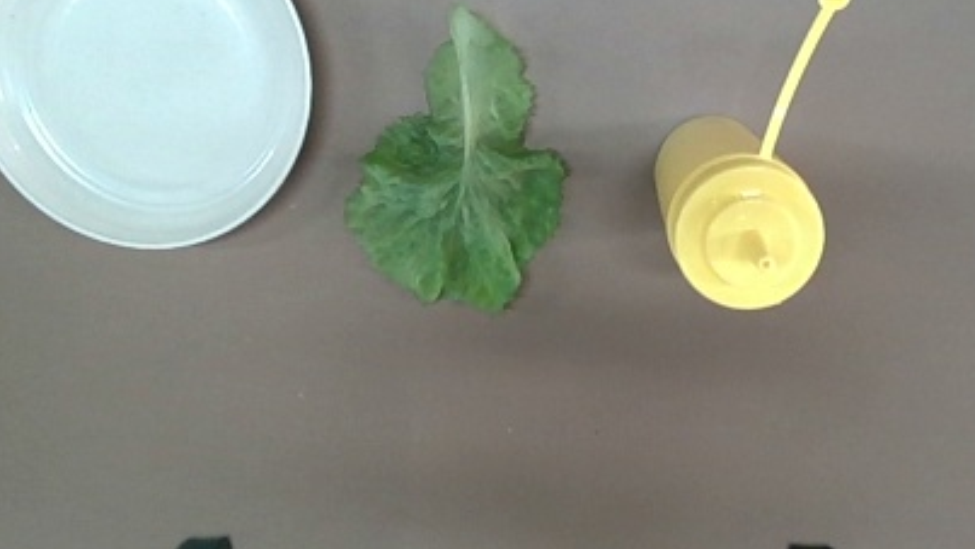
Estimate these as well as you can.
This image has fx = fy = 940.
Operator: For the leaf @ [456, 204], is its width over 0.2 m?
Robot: No.
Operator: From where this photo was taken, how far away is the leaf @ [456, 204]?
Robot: 0.537 m.
